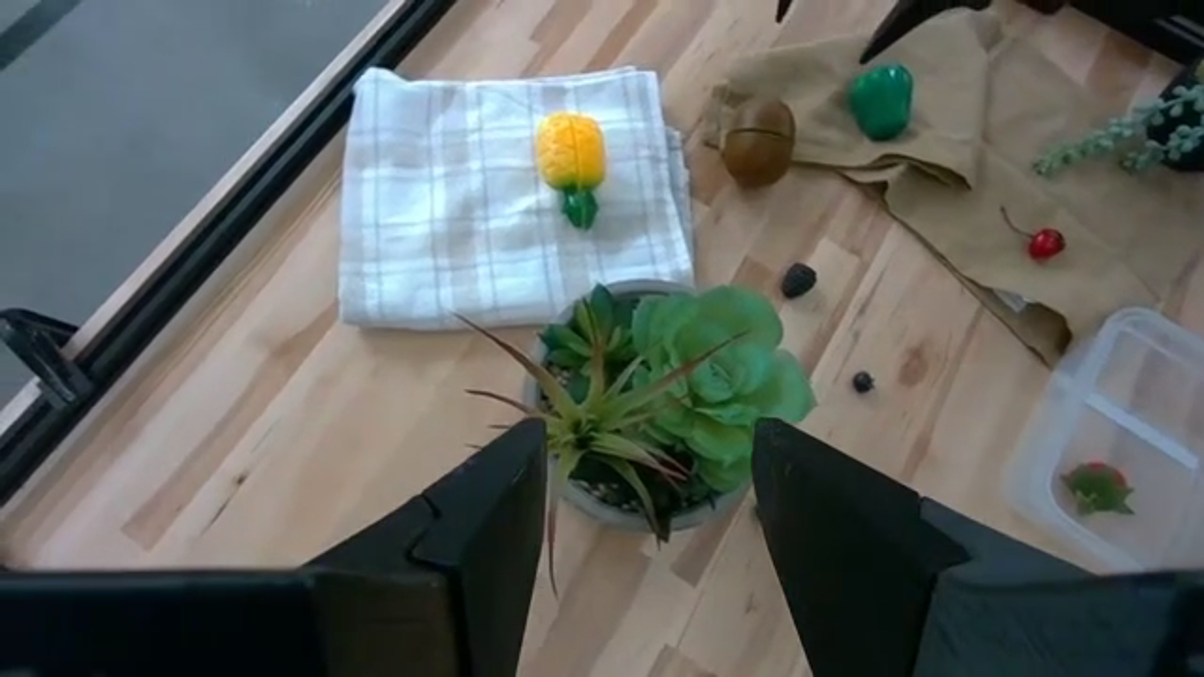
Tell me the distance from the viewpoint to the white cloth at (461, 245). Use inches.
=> Depth: 17.1 in.
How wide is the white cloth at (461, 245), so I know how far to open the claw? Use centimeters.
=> Looks like 25.4 cm.
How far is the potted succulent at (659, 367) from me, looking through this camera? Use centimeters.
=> Around 28.4 cm.
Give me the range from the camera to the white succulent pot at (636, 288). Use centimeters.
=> Its depth is about 32.5 cm.
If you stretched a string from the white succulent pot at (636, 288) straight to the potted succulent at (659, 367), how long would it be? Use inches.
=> It comes to 2.3 in.
